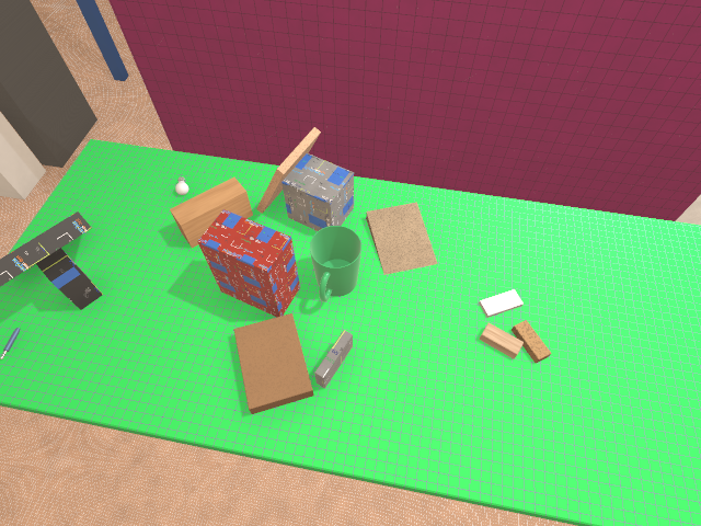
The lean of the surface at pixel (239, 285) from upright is 0°.
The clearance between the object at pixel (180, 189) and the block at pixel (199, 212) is 7 cm.
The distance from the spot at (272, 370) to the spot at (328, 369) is 9 cm.
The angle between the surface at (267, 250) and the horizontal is 0°.
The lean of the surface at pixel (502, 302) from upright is 89°.
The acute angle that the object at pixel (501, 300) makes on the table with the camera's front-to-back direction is 70°.
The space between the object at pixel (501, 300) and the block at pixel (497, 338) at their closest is 2 cm.
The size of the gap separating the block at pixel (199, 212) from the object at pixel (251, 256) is 8 cm.
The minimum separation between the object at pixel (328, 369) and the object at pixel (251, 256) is 11 cm.
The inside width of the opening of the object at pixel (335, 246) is 8 cm.
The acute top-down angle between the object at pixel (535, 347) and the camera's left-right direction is 64°.
